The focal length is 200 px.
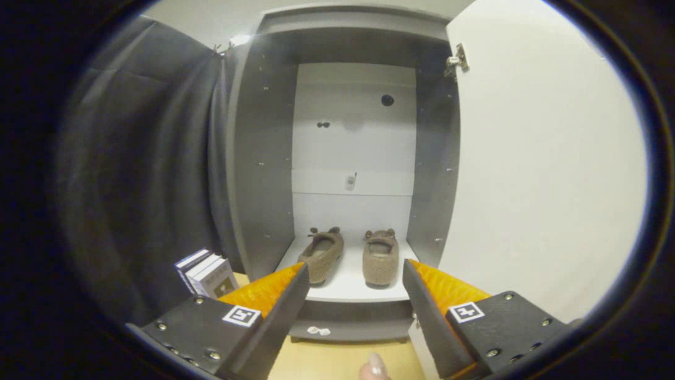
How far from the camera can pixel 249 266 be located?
0.299 metres

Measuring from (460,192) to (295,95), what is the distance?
19.69 inches

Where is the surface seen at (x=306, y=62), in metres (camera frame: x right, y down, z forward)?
(-0.103, -0.431, 0.487)

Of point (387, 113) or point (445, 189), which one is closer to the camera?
point (445, 189)

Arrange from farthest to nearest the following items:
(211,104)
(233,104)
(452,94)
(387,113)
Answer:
1. (211,104)
2. (387,113)
3. (452,94)
4. (233,104)

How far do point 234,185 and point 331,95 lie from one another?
0.407m

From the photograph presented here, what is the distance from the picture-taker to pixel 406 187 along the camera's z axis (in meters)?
0.544

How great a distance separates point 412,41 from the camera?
0.998 ft

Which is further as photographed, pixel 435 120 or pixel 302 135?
pixel 302 135

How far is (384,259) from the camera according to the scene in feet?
1.158

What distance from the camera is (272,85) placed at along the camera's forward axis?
34.2 cm

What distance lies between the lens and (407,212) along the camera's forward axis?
559 millimetres

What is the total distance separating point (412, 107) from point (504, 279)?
0.527 meters

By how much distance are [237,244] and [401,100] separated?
1.834ft

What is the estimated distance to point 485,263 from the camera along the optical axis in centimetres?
18.4

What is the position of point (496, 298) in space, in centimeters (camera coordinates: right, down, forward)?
(7.6, 6.3, 6.2)

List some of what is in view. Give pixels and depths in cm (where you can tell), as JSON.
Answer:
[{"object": "tall narrow shoe cabinet", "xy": [255, 159], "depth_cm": 32.7}, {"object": "small metal hinge", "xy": [458, 60], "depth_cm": 20.4}, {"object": "light wood-toned floor", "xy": [326, 366]}]

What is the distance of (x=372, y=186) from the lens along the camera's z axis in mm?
553
